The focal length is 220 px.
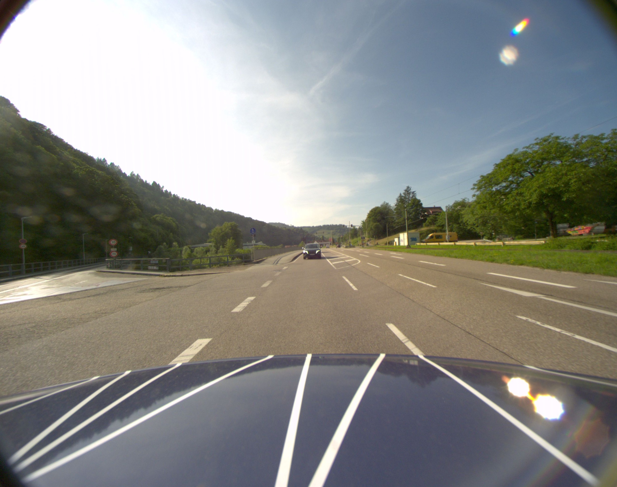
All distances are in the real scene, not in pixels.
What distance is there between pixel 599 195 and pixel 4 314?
42586 mm

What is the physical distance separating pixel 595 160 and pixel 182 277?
130ft

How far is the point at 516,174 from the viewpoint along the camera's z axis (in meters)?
30.2

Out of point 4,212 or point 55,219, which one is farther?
point 55,219

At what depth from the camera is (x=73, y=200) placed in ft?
236

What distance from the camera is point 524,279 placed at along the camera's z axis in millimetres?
7108

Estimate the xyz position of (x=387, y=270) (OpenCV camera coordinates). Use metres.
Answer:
(3.63, 1.16, 10.16)

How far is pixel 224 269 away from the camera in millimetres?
15790

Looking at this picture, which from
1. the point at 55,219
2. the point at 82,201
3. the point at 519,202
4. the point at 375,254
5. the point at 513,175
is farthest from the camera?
the point at 82,201

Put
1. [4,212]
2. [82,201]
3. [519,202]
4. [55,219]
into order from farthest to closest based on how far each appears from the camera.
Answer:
[82,201] → [55,219] → [4,212] → [519,202]

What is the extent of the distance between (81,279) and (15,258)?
5085 cm

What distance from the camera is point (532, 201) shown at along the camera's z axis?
2433 cm

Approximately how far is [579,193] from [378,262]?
2265cm

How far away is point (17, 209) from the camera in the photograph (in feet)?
167

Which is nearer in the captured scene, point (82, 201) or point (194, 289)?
point (194, 289)

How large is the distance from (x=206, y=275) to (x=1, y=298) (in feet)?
26.9

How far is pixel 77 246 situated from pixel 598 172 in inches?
3630

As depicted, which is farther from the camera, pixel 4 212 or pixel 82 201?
pixel 82 201

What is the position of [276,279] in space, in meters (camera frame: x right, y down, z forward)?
(-1.60, 1.64, 10.53)

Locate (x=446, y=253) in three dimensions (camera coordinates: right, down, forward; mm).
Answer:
(10336, 542, 16398)

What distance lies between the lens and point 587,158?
73.7ft

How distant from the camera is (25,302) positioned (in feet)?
27.1

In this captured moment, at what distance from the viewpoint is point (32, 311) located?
6905 millimetres
